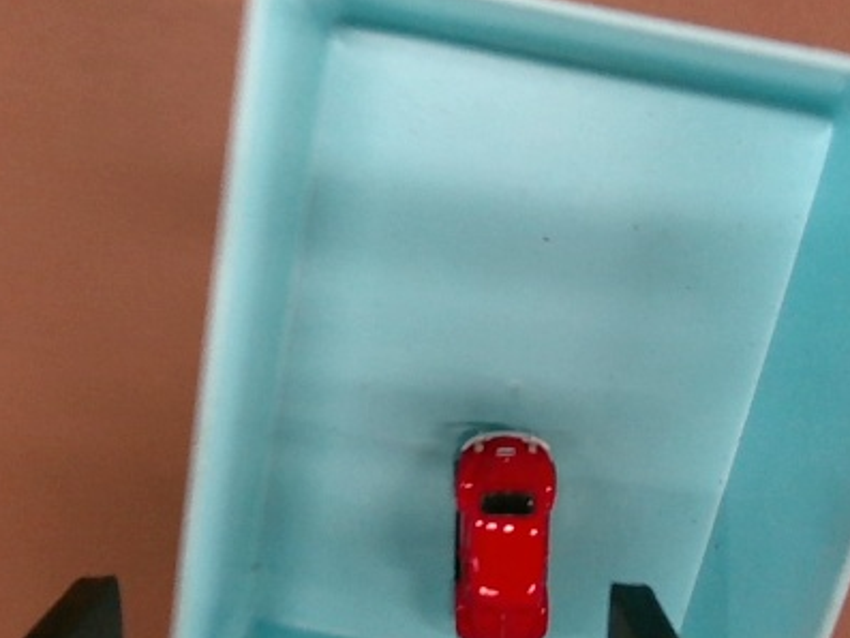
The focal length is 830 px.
Please give the horizontal and the vertical move that line up the jaws with the blue box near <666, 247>. [centimetres] Use signs: + is left and up.
=> (-12.0, 6.0)
Is my end effector aligned on the toy near <504, 469> inside 2.5 cm? True or false?
=> false
how much further does the gripper need to advance to be level with the toy near <504, 469>
[centimetres]
=> 19.8
